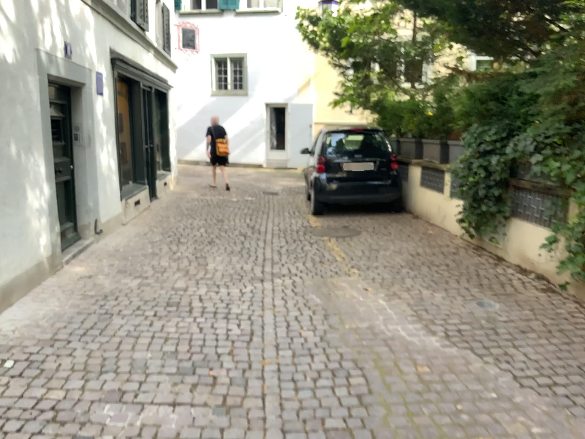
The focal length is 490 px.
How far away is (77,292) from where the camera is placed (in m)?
4.24

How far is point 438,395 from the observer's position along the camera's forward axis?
2678 millimetres

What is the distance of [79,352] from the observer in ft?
10.2

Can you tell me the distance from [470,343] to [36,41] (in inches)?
174

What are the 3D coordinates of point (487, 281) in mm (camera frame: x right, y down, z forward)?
(1905, 588, 4703)

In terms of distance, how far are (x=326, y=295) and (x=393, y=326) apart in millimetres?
870

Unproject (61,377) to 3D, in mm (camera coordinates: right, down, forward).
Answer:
(-1285, 895, 2795)

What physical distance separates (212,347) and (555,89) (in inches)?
136

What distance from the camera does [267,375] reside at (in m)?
2.94

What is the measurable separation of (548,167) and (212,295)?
3.11 metres

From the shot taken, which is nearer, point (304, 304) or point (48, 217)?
point (304, 304)

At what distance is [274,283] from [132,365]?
1938 mm

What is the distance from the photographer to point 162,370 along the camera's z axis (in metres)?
2.94

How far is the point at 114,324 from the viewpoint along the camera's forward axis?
11.7 ft

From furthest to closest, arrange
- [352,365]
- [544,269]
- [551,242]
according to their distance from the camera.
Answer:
[544,269] > [551,242] > [352,365]

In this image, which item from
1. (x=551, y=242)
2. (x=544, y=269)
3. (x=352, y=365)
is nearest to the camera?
(x=352, y=365)

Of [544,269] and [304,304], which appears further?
[544,269]

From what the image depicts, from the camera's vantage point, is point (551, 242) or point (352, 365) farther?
point (551, 242)

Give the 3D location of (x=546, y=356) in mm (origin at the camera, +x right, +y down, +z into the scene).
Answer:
(1647, 872, 3131)

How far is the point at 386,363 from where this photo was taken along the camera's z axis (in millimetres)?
3055

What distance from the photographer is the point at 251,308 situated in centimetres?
404

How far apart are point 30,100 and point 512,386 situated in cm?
426

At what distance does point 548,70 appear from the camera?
430 centimetres
